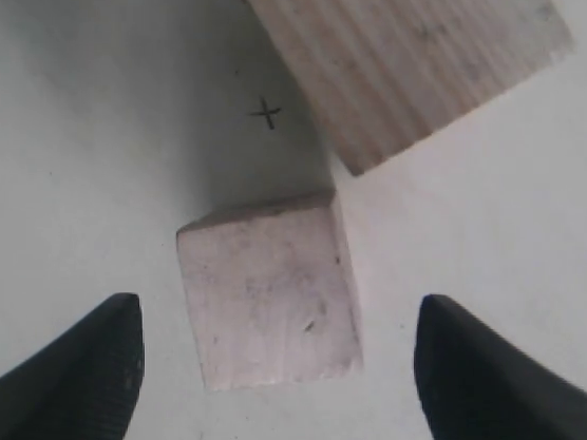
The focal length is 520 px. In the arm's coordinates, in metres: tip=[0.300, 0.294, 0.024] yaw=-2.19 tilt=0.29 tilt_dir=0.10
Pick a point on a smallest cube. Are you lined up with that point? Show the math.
Smallest cube: at (269, 293)
Spot straight below the gripper: (277, 322)
Offset right in the image: about -0.002 m
Offset up in the image: about 0.007 m
Image right, in the arm's axes = (cos(yaw), sin(yaw)) = (cos(-2.19), sin(-2.19)) = (-0.580, -0.814)
Image up, in the arm's axes = (-sin(yaw), cos(yaw)) = (0.814, -0.580)
Move = offset right * image right + offset up * image up = -0.002 * (-0.580, -0.814) + 0.007 * (0.814, -0.580) = (0.007, -0.002) m
Goal = tip + move = (0.300, 0.294) + (0.007, -0.002) = (0.307, 0.292) m
Distance to move = sqrt(0.007^2 + (-0.002)^2) = 0.007 m
Lined up (within 0.02 m)? 0.007 < 0.02, so yes
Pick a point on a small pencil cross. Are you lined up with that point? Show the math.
Small pencil cross: at (267, 113)
Spot straight below the gripper: (277, 322)
Offset right in the image: about -0.013 m
Offset up in the image: about 0.049 m
Image right, in the arm's axes = (cos(yaw), sin(yaw)) = (cos(-2.19), sin(-2.19)) = (-0.580, -0.814)
Image up, in the arm's axes = (-sin(yaw), cos(yaw)) = (0.814, -0.580)
Move = offset right * image right + offset up * image up = -0.013 * (-0.580, -0.814) + 0.049 * (0.814, -0.580) = (0.047, -0.018) m
Goal = tip + move = (0.300, 0.294) + (0.047, -0.018) = (0.347, 0.276) m
Distance to move = sqrt(0.047^2 + (-0.018)^2) = 0.050 m
Lined up (within 0.02 m)? 0.050 >= 0.02, so no
